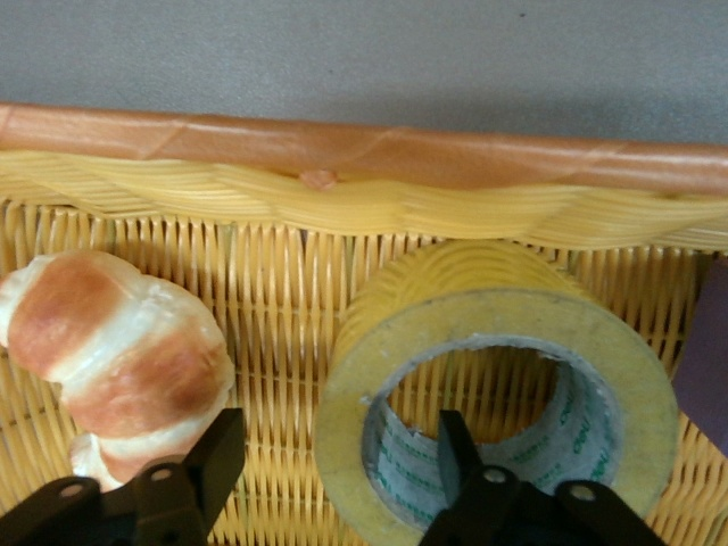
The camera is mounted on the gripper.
**Question:** If the camera were rotated 180 degrees about its viewing axis, would the croissant at x=114, y=354 appear to the right of the gripper?
**Answer:** yes

**Question:** Nudging the croissant at x=114, y=354 so it sits further from the image's vertical centre line means moving it which way, right or left?
**Answer:** left

**Question:** With 12 o'clock as straight ahead, which is closer to the direction of the tape at x=620, y=375 for a viewer at the camera looking where it looks: 3 o'clock or 9 o'clock?
**Answer:** 3 o'clock

**Question:** In a sideways sweep starting at the far right edge of the camera view, does the gripper line up with the tape at x=620, y=375 after or before its current spot?
**Answer:** before

